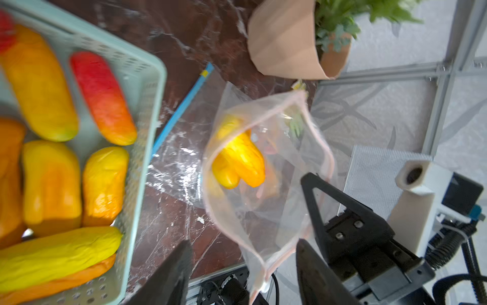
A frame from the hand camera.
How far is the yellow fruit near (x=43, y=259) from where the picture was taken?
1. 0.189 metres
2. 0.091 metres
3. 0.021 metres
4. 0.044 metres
1
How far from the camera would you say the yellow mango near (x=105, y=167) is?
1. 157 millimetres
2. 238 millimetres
2
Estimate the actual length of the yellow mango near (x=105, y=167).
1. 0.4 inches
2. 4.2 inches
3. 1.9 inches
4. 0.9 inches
2
